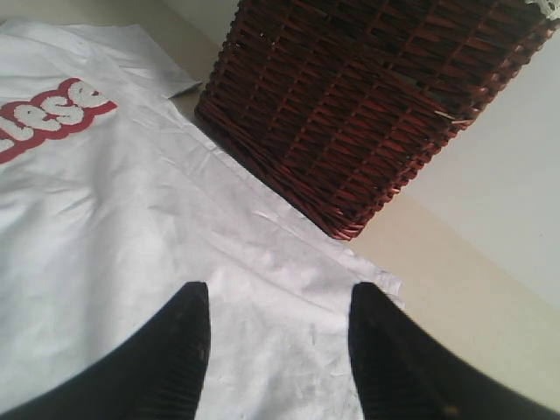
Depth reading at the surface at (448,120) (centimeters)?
Roughly 41.5 cm.

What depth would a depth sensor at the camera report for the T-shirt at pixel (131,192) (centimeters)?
Roughly 40.9 cm.

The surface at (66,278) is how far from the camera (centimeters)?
Roughly 32.4 cm.

